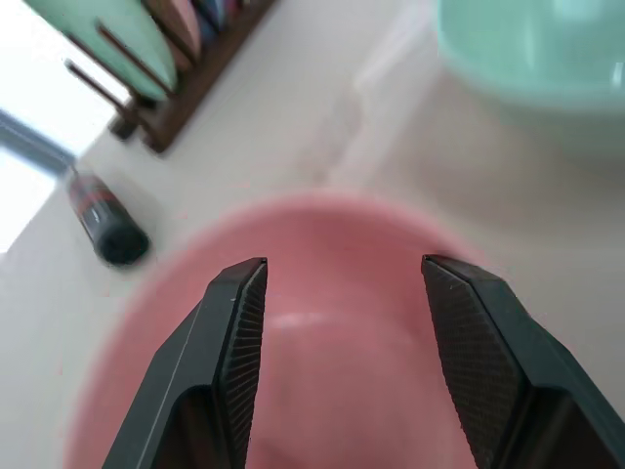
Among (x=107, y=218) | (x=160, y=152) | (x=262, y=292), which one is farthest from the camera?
(x=160, y=152)

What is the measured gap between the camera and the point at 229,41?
39.3 centimetres

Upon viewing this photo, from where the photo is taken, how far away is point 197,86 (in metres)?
0.384

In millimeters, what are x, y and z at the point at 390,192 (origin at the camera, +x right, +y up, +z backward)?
(40, 22, -198)

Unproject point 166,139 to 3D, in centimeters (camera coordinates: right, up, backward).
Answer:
(-14.6, 9.7, -38.3)

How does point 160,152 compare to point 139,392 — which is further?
point 160,152

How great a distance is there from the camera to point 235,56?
400 mm

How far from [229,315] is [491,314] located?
0.046m

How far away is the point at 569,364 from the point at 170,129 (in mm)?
390

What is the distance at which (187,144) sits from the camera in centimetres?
38.9

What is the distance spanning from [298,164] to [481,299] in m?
0.204

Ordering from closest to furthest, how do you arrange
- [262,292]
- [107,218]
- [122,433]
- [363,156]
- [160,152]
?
[122,433]
[262,292]
[363,156]
[107,218]
[160,152]

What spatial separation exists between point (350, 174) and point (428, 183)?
0.178ft

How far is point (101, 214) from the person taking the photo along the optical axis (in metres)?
0.317

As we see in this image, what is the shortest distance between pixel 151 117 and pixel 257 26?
0.486 feet

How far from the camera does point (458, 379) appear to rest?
0.078m

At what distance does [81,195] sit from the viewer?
1.171ft

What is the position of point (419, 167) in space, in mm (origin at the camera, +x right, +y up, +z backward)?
(54, 35, -196)

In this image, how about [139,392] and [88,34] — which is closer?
[139,392]

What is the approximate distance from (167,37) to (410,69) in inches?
9.59

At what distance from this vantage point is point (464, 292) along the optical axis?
7.5 centimetres

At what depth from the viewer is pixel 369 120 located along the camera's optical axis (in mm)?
240
